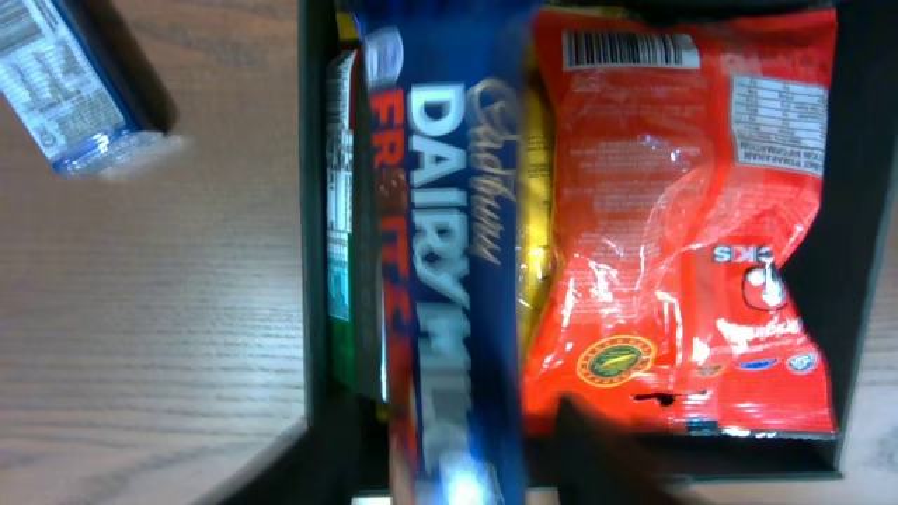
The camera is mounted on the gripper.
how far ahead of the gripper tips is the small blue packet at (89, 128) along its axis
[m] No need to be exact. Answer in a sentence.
Ignoring sideways offset, the small blue packet at (89, 128) is ahead of the fingertips along the gripper's axis by 0.11 m.

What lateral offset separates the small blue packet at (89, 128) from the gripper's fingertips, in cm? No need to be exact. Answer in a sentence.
Taken left-right from the claw, the small blue packet at (89, 128) is located 14 cm to the left.

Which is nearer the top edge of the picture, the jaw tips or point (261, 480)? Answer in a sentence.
The jaw tips are closer to the top edge than point (261, 480).

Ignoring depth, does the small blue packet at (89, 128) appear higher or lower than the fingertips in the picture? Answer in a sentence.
The small blue packet at (89, 128) is higher in the picture.

